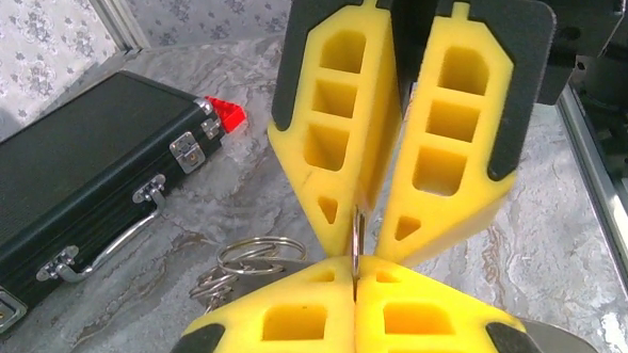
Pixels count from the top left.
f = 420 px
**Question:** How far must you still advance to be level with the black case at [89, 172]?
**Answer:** 25.9 centimeters from the fingertips.

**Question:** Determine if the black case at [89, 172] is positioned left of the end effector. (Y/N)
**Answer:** Y

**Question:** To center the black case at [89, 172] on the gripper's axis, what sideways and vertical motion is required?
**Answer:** The gripper should go 24.5 centimeters left and 13.6 centimeters down.

